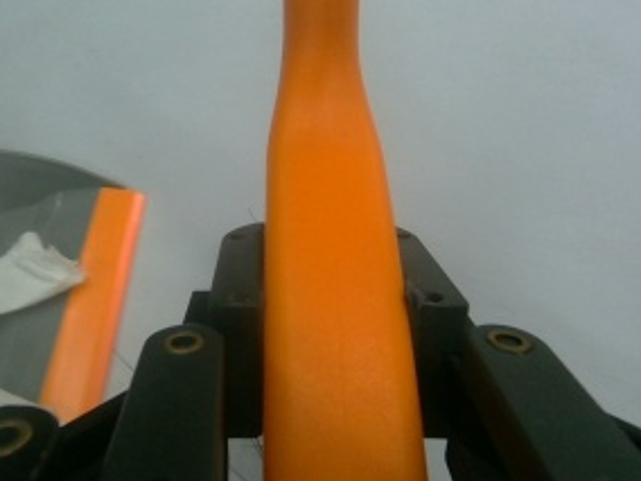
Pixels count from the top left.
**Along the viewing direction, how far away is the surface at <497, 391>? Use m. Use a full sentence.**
Along the camera's viewing axis, the surface at <497, 391> is 0.064 m out.

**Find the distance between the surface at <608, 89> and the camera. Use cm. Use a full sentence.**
Along the camera's viewing axis, the surface at <608, 89> is 20.9 cm out.

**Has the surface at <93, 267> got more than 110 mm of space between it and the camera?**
Yes.

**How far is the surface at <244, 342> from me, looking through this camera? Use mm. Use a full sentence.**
The z-distance from the camera to the surface at <244, 342> is 77 mm.

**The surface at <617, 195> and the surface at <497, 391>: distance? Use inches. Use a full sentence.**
The distance separating the surface at <617, 195> and the surface at <497, 391> is roughly 5.8 in.

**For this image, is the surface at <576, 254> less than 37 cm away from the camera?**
Yes.

